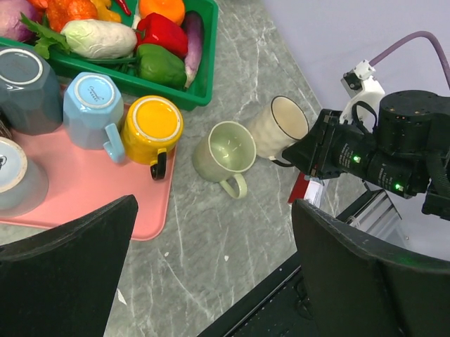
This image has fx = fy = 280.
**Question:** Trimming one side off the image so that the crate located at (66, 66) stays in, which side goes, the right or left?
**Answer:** Right

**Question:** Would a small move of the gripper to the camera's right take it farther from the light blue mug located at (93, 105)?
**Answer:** Yes

